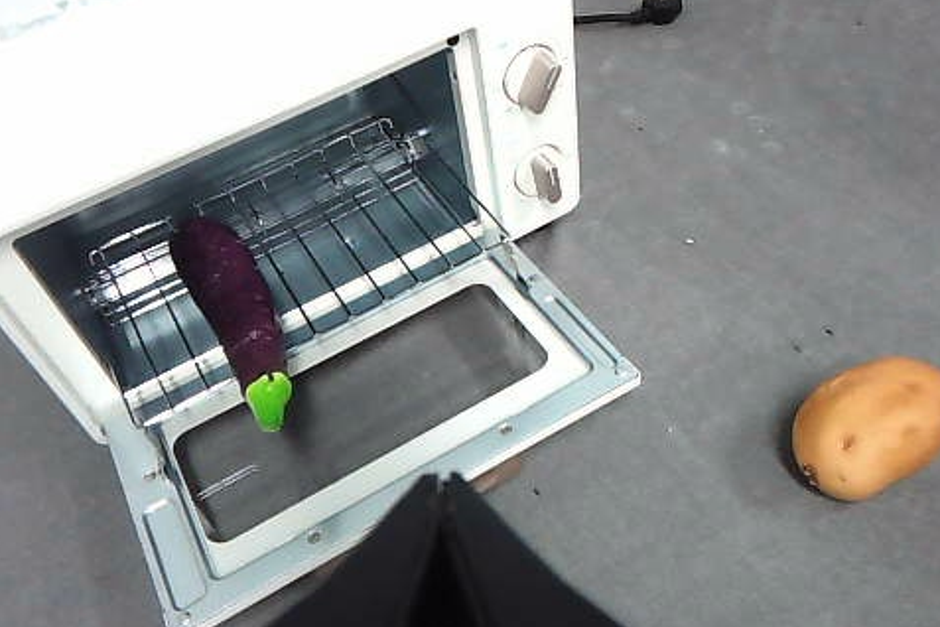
(1) Is the potato seen at 877,428 left or right of the robot hand?
Solution: right
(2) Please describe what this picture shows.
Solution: A white toaster oven with its door lowered stands on a grey surface with an eggplant resting on its wire rack, while a potato lies to the right and the dark tips of a gripper appear at the bottom.
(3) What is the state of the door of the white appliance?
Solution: It is open.
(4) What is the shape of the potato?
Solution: Rounded and oval.
(5) How far must you still advance to be level with the potato seen at 877,428? Give it in cm. Number only.
Solution: 31
